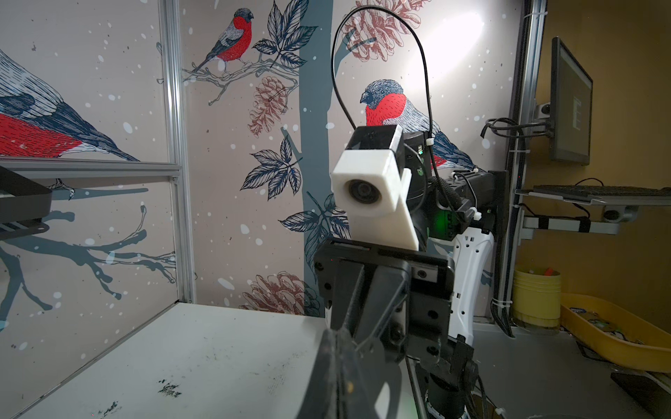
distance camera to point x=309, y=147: 27.9 inches.
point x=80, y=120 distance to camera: 20.8 inches.
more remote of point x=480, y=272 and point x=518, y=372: Point x=518, y=372.
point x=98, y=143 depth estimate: 22.2 inches.
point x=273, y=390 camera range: 18.9 inches.
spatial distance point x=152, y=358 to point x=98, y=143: 19.5 inches.
